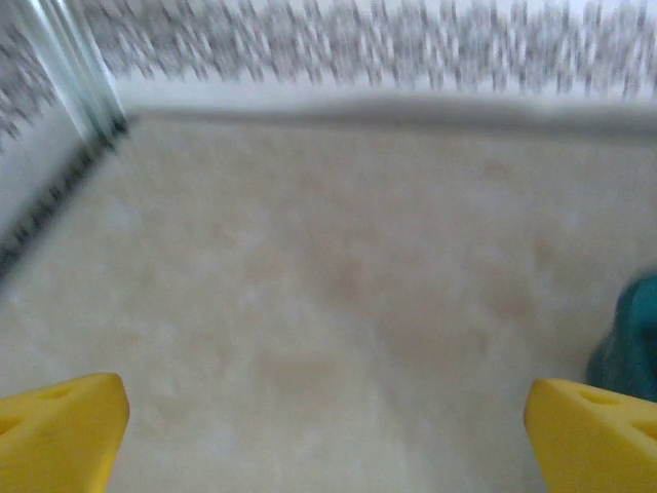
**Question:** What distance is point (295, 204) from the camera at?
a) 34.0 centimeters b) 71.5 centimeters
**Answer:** a

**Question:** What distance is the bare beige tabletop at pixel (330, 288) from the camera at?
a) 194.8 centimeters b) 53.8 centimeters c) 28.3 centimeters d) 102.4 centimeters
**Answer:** c

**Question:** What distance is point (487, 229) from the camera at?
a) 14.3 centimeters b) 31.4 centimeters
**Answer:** b

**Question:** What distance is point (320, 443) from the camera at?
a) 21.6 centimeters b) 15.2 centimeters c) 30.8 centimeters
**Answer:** a

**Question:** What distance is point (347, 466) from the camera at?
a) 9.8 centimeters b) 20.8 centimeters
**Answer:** b

